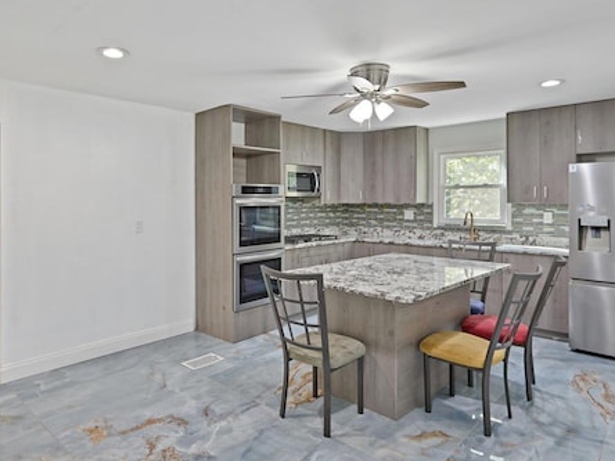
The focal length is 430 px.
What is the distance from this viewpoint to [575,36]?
2658 millimetres

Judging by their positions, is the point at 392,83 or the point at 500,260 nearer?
the point at 392,83

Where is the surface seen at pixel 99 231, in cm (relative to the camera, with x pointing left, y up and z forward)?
(191, -1, 372)

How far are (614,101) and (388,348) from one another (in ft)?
11.2

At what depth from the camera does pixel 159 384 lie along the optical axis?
3222 millimetres

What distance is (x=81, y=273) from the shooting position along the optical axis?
3.60 meters

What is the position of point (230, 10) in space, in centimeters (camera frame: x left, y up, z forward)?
(39, 111, 208)

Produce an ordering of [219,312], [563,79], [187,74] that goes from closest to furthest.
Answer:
1. [187,74]
2. [563,79]
3. [219,312]

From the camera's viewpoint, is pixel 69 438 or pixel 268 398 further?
pixel 268 398

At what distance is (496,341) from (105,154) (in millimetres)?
3380

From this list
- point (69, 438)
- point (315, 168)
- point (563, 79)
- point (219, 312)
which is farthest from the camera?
point (315, 168)

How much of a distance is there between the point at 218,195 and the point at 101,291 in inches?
56.2

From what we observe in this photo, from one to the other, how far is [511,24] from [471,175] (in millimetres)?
3495

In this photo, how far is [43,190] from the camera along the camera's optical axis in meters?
3.31

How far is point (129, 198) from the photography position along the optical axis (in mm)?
3938

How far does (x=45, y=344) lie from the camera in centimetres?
338

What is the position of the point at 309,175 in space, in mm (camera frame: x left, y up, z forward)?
(-4, 714, 5504)

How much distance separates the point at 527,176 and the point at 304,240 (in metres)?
2.55

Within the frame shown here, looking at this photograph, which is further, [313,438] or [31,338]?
[31,338]

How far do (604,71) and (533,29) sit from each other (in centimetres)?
129

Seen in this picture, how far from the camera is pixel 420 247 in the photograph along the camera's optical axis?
5442 millimetres

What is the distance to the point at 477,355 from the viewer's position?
9.01 ft

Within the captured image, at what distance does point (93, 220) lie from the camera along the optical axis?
12.0ft
